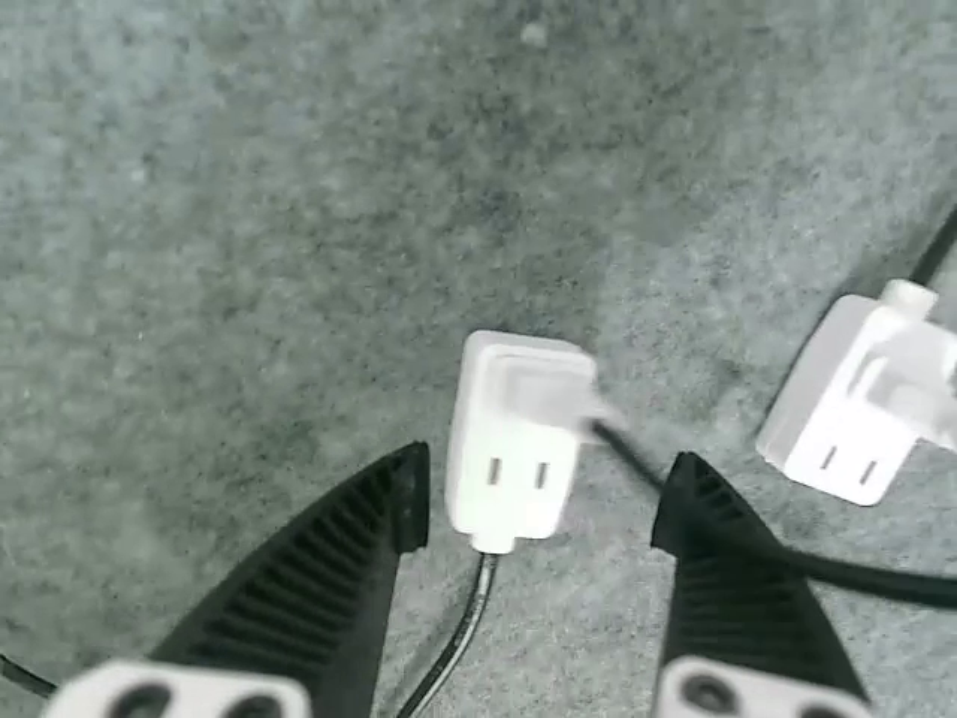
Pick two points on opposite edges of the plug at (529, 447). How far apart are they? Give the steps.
Physical size: about 3.2 cm
Opposite edges: (452, 436), (577, 454)
Size in the image = sqrt((577 - 452)^2 + (454 - 436)^2) = 126 px
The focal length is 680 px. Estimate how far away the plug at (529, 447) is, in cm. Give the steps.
Depth = focal length * physical size / size in the image = 680 * 3.2 / 126 = 17.3 cm
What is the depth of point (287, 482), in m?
0.184
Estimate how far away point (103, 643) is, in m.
0.194
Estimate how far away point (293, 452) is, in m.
0.182
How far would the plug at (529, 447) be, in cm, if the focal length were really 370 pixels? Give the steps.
Depth = focal length * physical size / size in the image = 370 * 3.2 / 126 = 9.4 cm
